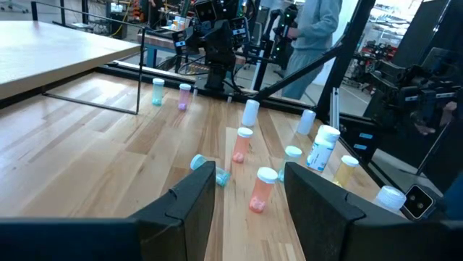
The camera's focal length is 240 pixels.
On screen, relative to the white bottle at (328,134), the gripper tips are lower.
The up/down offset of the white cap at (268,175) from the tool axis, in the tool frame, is 10.1 cm down.
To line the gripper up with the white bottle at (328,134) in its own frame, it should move 17.1 cm to the right and 10.0 cm down.
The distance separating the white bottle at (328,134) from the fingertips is 37.9 cm.
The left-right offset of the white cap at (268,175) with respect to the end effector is 3.5 cm to the right.
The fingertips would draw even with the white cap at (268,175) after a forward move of 17.3 cm.
